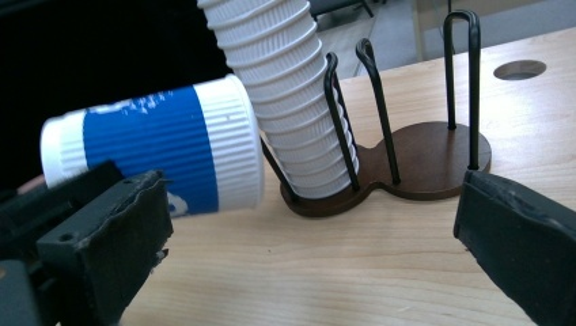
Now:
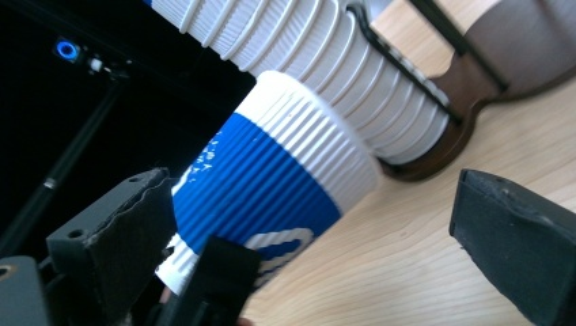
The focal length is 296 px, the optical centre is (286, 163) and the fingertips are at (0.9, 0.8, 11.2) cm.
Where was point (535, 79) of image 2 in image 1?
[417, 187]
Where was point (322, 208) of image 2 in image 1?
[207, 195]
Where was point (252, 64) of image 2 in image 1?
[227, 46]
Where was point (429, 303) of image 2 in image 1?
[255, 311]
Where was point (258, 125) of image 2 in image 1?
[202, 108]
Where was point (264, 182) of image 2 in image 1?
[177, 149]
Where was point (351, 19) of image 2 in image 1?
[324, 63]
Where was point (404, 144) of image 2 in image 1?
[309, 182]
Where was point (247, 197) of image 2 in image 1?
[158, 152]
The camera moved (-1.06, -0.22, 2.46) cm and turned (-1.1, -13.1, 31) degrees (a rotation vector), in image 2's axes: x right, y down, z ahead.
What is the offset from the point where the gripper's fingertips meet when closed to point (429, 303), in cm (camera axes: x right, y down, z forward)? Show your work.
In image 1: (255, 311)
Lens distortion: small
With the camera's turn undone = (255, 311) rotated by (1.1, 13.1, -31) degrees = (401, 285)
Parallax in x = 401 - 429 = -28 px
Pixels from centre = 401 - 286 = 115 px
Depth = (focal length × move right - pixels from centre × move ahead) / parallax = (296 × (-1.06) - 115 × 2.46) / (-28) = (-313.76 - 282.9) / (-28) = -596.66 / (-28) = 21.3 cm
Right of the camera ≈ 10.4 cm
Down from the camera ≈ 10.2 cm
From the fingertips = (right, down, depth) - fingertips = (10.4, 10.2, 21.3) - (0.9, 0.8, 11.2) = (9.5, 9.4, 10.1) cm
Is that point where the fingertips would close? no
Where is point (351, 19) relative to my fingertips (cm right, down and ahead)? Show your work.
In image 1: (324, 63)
Lens distortion: small
With the camera's turn undone = (324, 63) rotated by (1.1, 13.1, -31) degrees = (330, 29)
Parallax in x = 330 - 351 = -21 px
Pixels from centre = 330 - 286 = 44 px
Depth = (focal length × move right - pixels from centre × move ahead) / parallax = (296 × (-1.06) - 44 × 2.46) / (-21) = (-313.76 - 108.24) / (-21) = -422 / (-21) = 20.1 cm
Right of the camera = (x - centre x) × depth / focal length = (351 - 286) × 20.1 / 296 = 4.4 cm
Down from the camera = (y - centre y) × depth / focal length = (19 - 163) × 20.1 / 296 = -9.8 cm
From the fingertips = (right, down, depth) - fingertips = (4.4, -9.8, 20.1) - (0.9, 0.8, 11.2) = (3.5, -10.6, 8.9) cm
Is that point where the fingertips would close? no
